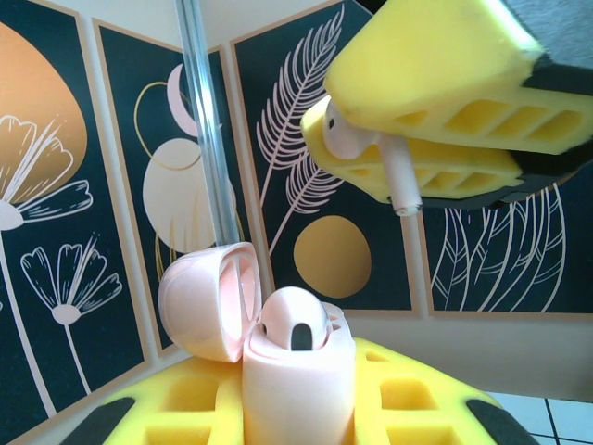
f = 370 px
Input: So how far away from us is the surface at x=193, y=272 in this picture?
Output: 6.6 centimetres
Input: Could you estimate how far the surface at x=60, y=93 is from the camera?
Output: 57.8 centimetres
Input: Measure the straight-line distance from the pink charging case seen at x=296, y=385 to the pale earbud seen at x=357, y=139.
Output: 5.3 centimetres
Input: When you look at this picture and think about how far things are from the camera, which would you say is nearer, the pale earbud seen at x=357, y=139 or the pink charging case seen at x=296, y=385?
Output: The pink charging case
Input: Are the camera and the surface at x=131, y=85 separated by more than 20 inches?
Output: Yes
